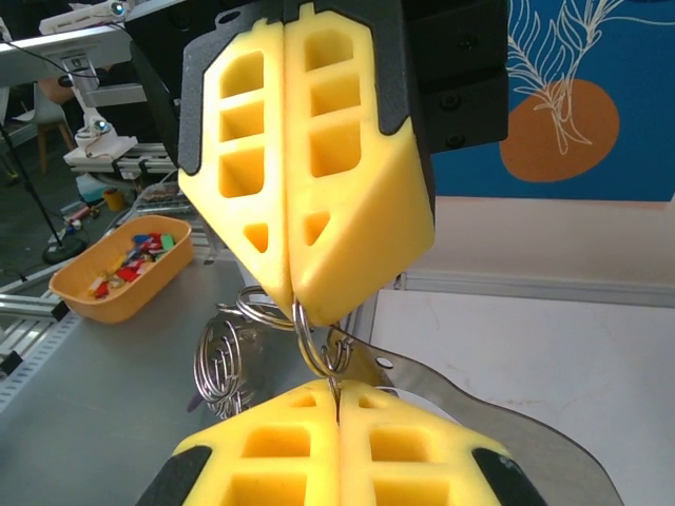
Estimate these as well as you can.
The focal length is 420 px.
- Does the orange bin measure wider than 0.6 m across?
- No.
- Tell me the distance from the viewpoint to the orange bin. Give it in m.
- About 0.740 m.
